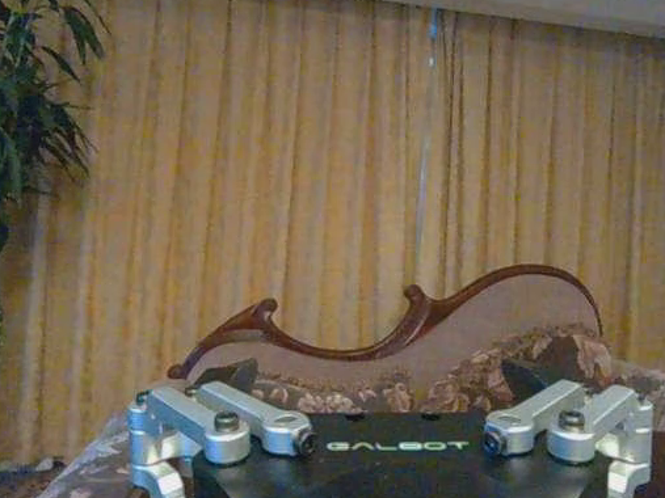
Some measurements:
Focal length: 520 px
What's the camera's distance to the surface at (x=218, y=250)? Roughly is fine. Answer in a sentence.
From the viewpoint of this photo, the surface at (x=218, y=250) is 2.4 m away.
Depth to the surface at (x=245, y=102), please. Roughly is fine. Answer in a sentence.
From the lens, the surface at (x=245, y=102) is about 2.4 m away.
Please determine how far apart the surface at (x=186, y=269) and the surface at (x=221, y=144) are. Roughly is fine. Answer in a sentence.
The distance from the surface at (x=186, y=269) to the surface at (x=221, y=144) is 0.6 m.
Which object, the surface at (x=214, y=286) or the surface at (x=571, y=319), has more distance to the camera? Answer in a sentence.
Of the surface at (x=214, y=286) and the surface at (x=571, y=319), the camera is farther from the surface at (x=214, y=286).
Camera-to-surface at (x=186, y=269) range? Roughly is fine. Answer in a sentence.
From the viewpoint of this photo, the surface at (x=186, y=269) is 2.4 m away.
